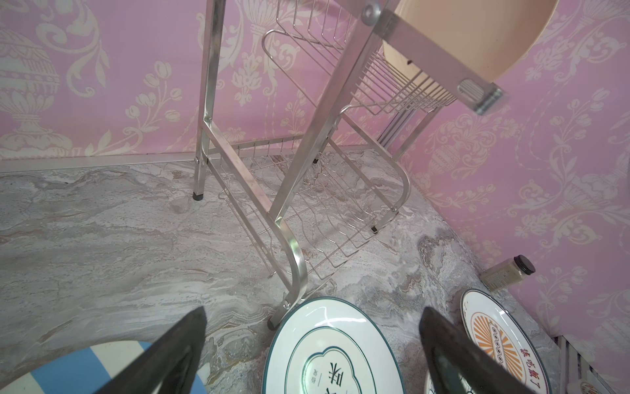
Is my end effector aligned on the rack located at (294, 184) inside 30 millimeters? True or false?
True.

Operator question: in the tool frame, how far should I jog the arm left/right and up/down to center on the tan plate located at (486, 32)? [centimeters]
right by 21.6, then up by 13.1

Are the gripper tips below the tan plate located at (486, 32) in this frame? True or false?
True.

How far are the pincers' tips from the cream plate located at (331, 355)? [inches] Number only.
10.9

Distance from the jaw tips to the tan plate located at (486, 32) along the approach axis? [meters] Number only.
0.257

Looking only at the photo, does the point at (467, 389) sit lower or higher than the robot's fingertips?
Lower.

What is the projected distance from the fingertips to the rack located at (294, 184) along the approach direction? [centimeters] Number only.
11.5

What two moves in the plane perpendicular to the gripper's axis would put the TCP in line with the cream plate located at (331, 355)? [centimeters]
right by 2.9, then down by 24.5

